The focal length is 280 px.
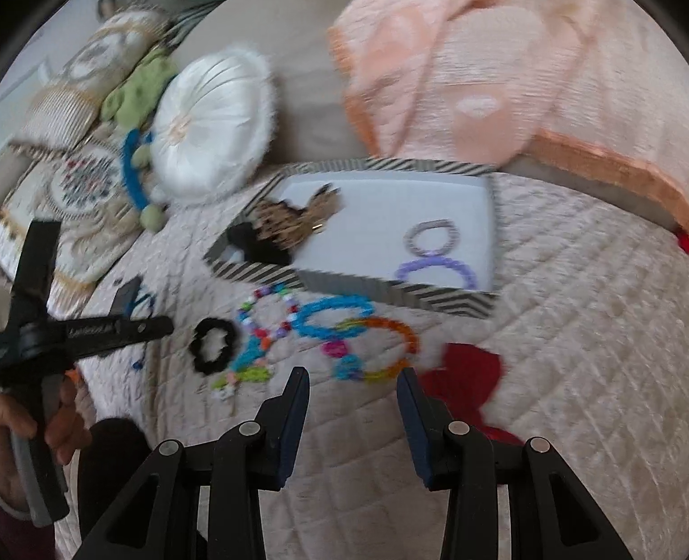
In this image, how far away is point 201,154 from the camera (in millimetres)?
452

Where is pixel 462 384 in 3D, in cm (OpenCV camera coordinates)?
(7.9, 6.9, 16.4)

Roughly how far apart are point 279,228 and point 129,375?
272 millimetres

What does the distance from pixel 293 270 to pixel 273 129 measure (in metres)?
0.35

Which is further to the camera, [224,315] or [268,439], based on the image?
[224,315]

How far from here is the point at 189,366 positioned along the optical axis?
0.25 metres

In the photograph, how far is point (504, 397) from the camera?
166mm

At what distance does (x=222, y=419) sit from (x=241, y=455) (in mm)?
177

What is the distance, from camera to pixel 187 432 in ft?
0.65

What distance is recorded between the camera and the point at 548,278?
22.6 centimetres

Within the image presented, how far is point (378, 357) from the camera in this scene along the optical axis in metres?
0.22

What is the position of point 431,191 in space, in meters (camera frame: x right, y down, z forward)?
(0.117, -0.121, 0.351)

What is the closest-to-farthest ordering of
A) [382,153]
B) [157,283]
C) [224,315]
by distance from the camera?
[224,315] → [157,283] → [382,153]

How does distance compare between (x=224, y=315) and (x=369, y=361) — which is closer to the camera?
(x=369, y=361)

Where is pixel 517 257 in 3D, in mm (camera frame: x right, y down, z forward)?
(182, -28, 253)

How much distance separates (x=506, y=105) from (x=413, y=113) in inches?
6.00

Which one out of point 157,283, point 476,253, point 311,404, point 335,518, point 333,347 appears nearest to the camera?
point 335,518

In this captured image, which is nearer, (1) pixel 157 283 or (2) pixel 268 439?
(2) pixel 268 439

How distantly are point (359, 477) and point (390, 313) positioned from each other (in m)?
0.14

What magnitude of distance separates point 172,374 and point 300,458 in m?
0.18

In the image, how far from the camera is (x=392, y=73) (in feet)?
1.11

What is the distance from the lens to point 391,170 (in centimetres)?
38.2

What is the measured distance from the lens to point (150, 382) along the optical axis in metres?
0.24
